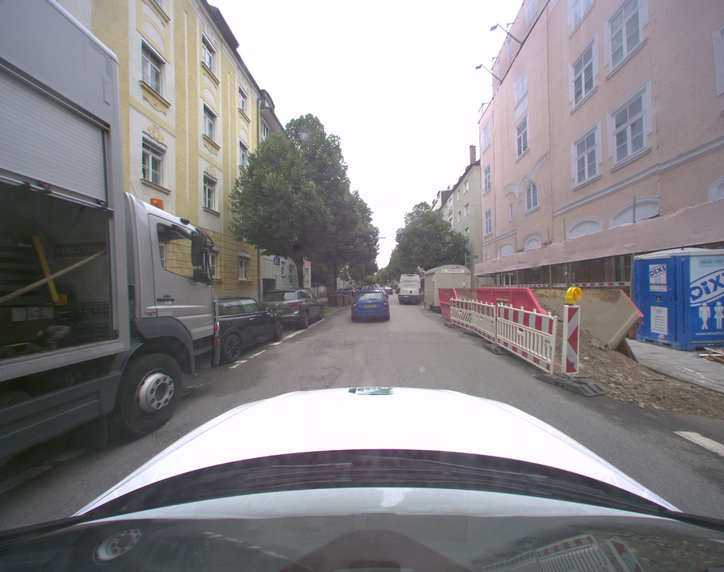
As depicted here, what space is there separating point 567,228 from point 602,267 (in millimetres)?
2191

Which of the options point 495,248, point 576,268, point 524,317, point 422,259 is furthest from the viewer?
point 422,259

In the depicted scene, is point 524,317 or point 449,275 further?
point 449,275

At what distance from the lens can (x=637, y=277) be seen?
23.2 ft

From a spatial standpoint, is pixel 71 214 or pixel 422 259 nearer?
pixel 71 214

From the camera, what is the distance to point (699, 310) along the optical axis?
6.07m

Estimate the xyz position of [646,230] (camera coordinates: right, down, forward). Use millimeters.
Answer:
(8299, -1576, 8054)

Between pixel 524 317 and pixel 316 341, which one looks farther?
pixel 316 341

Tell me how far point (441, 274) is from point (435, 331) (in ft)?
24.9

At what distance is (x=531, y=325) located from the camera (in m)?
5.13

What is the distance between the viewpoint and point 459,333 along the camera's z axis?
889cm

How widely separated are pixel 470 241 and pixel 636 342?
24642 millimetres

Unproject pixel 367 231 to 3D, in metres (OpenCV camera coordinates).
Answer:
(0.07, -5.20, 26.79)

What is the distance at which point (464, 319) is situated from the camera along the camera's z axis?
9587 millimetres

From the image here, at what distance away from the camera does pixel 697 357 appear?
5432 millimetres

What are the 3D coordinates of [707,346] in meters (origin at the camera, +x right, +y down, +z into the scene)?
(7.27, 1.31, 5.79)

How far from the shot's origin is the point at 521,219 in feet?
54.5

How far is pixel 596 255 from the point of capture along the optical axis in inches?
393

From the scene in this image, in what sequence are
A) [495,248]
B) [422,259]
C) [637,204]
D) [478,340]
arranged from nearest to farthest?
[478,340] < [637,204] < [495,248] < [422,259]

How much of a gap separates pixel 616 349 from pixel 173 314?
26.5 ft

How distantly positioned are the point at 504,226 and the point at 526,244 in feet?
11.1

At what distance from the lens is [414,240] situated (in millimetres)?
29321

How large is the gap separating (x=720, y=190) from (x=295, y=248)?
17.1 metres
